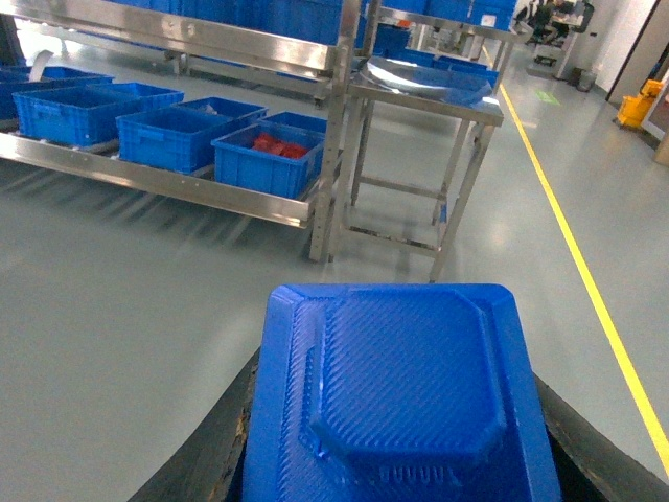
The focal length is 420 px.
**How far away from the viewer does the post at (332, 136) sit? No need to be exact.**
154 centimeters

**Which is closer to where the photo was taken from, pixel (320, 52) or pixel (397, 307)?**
pixel (397, 307)

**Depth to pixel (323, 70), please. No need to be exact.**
132 centimeters

